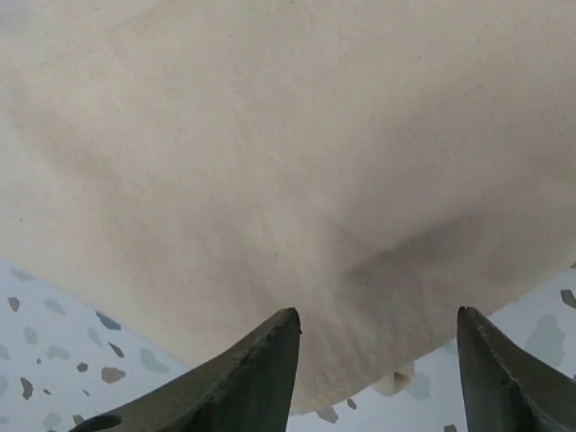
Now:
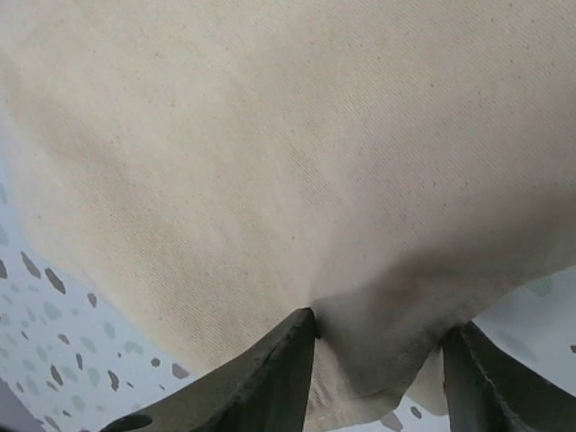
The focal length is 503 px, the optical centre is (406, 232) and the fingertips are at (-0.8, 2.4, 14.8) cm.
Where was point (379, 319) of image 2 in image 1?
[352, 324]
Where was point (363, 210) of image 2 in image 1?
[346, 231]
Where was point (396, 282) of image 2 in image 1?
[371, 292]
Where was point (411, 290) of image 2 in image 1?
[383, 300]
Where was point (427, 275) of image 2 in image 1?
[400, 287]
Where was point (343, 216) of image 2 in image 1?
[326, 237]
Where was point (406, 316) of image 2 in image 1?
[378, 322]
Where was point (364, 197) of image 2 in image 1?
[348, 221]
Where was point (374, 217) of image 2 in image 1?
[356, 238]
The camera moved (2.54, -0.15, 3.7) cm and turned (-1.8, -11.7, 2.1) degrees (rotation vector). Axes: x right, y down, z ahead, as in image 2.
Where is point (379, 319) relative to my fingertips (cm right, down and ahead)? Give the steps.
Match in image 1: (352, 324)
Lens distortion: small
With the camera's turn undone = (352, 324) rotated by (1.8, 11.7, -2.1) degrees = (458, 308)
Parallax in x = 458 - 379 = 79 px
Pixels from centre = 458 - 406 = 52 px
Depth = (focal length · move right - pixels from centre · move ahead) / parallax = (503 · 2.54 - 52 · 3.7) / 79 = (1277.62 - 192.4) / 79 = 1085.22 / 79 = 13.7 cm
Right of the camera = (x - centre x) · depth / focal length = (379 - 406) · 13.7 / 503 = -0.7 cm
Down from the camera = (y - centre y) · depth / focal length = (319 - 232) · 13.7 / 503 = 2.4 cm
Offset = (right, down, depth) - fingertips = (-0.7, 2.4, 13.7) - (-0.8, 2.4, 14.8) = (0.1, 0.0, -1.1) cm
Between the fingers? yes
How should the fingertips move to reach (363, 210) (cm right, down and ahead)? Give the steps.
Match in image 1: (346, 231)
Lens distortion: small
With the camera's turn undone = (346, 231) rotated by (1.8, 11.7, -2.1) degrees = (449, 215)
Parallax in x = 449 - 363 = 86 px
Pixels from centre = 449 - 406 = 43 px
Depth = (focal length · move right - pixels from centre · move ahead) / parallax = (503 · 2.54 - 43 · 3.7) / 86 = (1277.62 - 159.1) / 86 = 1118.52 / 86 = 13.0 cm
Right of the camera = (x - centre x) · depth / focal length = (363 - 406) · 13.0 / 503 = -1.1 cm
Down from the camera = (y - centre y) · depth / focal length = (210 - 232) · 13.0 / 503 = -0.6 cm
Offset = (right, down, depth) - fingertips = (-1.1, -0.6, 13.0) - (-0.8, 2.4, 14.8) = (-0.3, -3.0, -1.8) cm
Between the fingers? no
